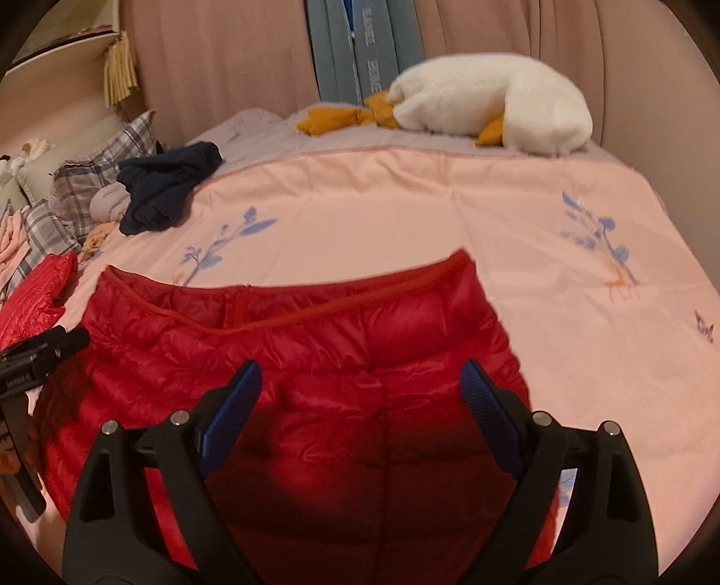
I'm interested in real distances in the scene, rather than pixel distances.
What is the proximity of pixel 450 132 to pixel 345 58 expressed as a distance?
707 millimetres

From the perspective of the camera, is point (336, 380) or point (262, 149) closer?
point (336, 380)

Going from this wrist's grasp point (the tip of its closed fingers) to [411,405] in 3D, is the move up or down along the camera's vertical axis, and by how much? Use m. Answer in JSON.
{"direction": "down", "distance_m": 0.023}

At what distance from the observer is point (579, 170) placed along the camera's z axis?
364 mm

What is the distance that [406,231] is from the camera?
0.350m

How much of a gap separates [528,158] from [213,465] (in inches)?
22.14

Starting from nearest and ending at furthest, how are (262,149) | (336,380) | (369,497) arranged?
1. (369,497)
2. (336,380)
3. (262,149)

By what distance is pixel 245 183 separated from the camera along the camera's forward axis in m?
0.488

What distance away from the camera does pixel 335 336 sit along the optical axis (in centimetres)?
15.5

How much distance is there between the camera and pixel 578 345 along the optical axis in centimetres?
18.5

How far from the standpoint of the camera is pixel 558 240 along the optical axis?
29.2cm

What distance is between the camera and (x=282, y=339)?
156 mm

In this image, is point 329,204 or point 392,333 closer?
point 392,333

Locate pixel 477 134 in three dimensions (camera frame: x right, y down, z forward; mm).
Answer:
(250, -327, 492)

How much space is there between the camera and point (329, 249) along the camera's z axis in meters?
0.343

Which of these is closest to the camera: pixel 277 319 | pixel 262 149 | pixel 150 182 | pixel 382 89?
pixel 277 319

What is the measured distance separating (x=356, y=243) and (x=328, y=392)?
0.235 metres

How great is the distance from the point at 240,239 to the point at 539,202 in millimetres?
485

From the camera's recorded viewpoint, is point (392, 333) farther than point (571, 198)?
No

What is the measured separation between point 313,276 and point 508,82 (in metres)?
0.510

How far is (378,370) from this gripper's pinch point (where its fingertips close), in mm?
23

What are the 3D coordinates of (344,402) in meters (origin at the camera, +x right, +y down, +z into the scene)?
(-0.008, 0.058, 0.130)

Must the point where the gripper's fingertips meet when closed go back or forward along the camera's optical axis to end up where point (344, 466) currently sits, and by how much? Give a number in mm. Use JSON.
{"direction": "back", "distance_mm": 27}

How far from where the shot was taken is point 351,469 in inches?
3.99

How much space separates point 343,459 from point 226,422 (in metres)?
0.057

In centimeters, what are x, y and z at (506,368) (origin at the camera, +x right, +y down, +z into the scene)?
(8.1, 4.6, 13.4)

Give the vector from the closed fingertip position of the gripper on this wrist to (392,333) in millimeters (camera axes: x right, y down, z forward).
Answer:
(17, -11, 23)
